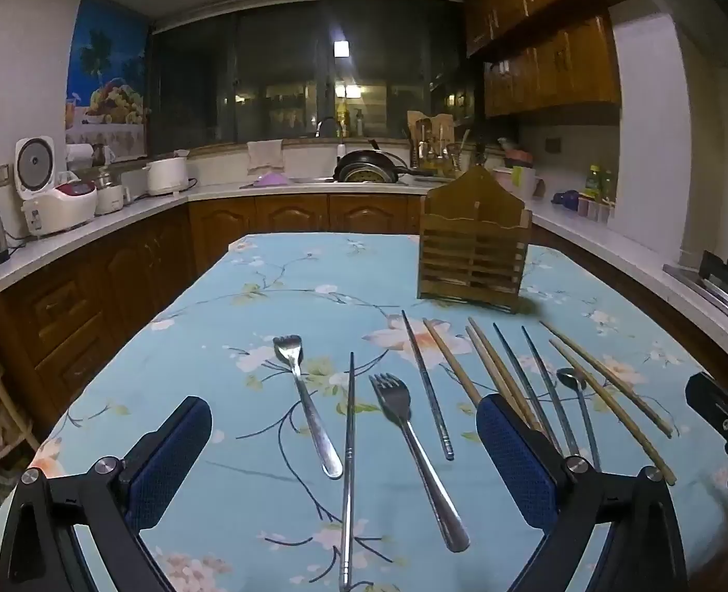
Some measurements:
1. In terms of distance from the camera, does the spot at (412, 33) exceed the spot at (609, 271)? Answer yes or no.
yes
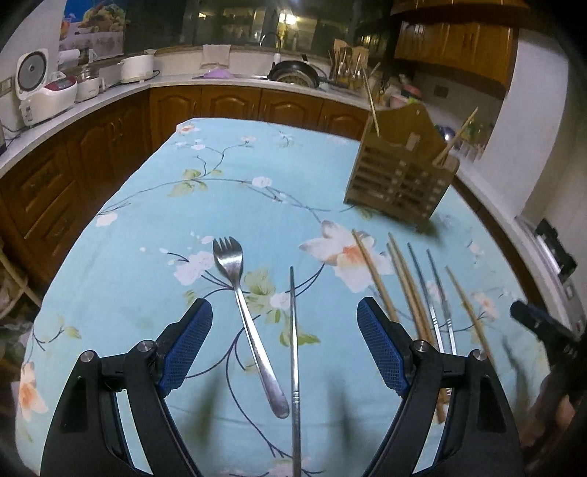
2. In terms of distance from the camera, does the spot at (301, 384) exceed the spot at (244, 247)? Answer yes or no.
no
